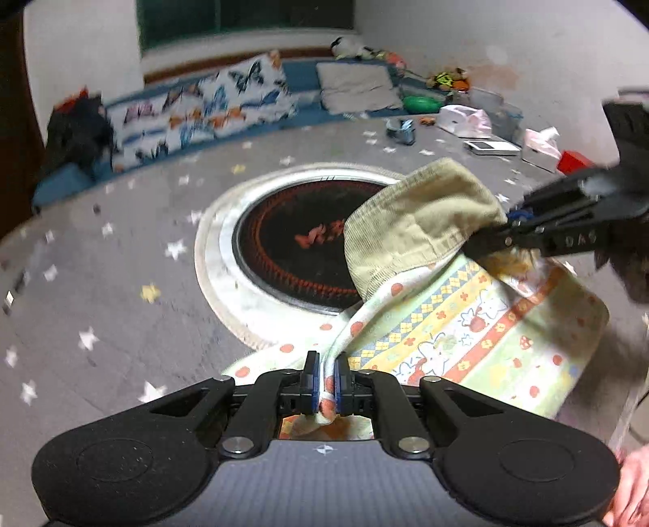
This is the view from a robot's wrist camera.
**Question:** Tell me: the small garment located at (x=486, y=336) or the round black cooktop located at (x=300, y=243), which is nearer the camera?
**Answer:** small garment

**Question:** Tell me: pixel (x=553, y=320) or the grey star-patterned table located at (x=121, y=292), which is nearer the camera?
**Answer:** pixel (x=553, y=320)

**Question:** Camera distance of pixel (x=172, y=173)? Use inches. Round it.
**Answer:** 16

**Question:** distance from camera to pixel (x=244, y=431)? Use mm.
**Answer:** 65

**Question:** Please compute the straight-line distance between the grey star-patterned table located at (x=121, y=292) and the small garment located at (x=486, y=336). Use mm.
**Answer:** 313

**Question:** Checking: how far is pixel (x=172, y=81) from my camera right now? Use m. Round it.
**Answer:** 1.37

